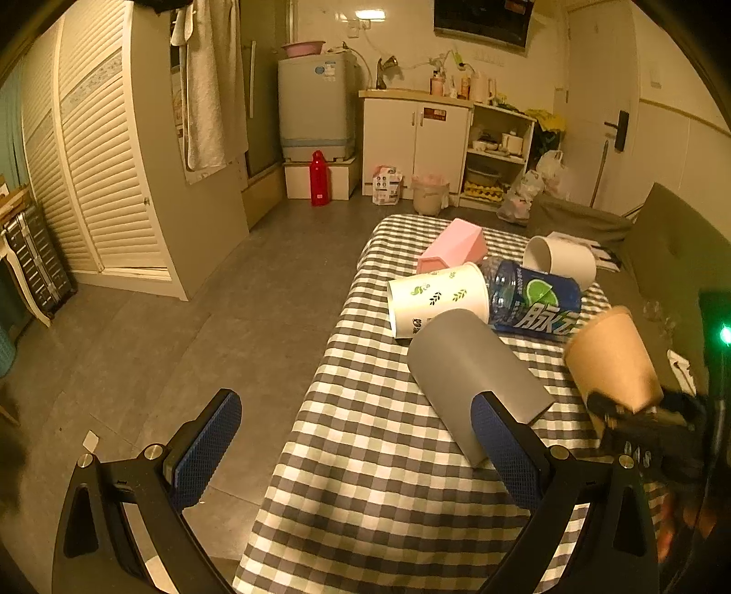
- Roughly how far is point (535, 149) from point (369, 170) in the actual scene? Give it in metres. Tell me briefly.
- Taking depth into account, point (535, 149) and point (369, 170) are 1.29 metres apart.
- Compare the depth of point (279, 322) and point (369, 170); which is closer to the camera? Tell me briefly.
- Looking at point (279, 322) and point (369, 170), the camera sits closer to point (279, 322).
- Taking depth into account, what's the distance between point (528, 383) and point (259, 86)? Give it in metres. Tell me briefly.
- Going straight from point (528, 383) to point (259, 86) covers 1.93 metres.
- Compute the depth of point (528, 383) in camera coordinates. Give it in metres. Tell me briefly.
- Point (528, 383) has a depth from the camera of 0.15 metres.
